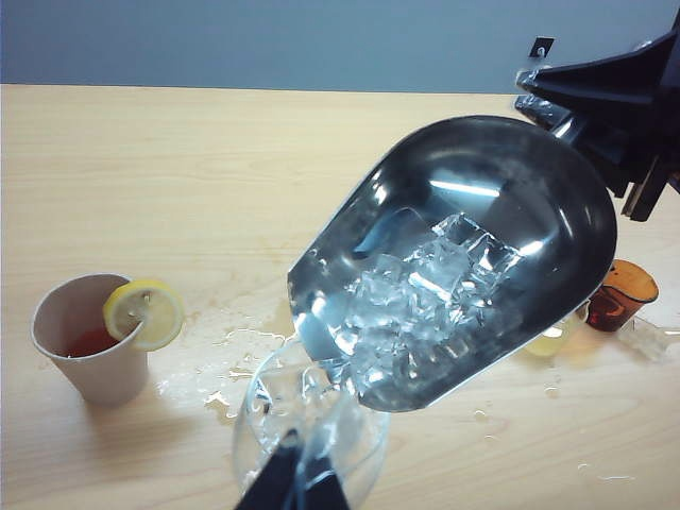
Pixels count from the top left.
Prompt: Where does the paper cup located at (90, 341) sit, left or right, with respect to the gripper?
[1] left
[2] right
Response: 1

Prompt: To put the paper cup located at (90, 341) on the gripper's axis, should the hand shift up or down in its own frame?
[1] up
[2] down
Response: 2

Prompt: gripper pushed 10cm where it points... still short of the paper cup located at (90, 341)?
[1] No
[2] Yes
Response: 2

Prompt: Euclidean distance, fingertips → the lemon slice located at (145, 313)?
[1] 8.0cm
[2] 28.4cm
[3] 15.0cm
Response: 2

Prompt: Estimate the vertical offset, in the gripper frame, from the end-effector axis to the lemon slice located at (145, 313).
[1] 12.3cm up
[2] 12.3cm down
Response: 2

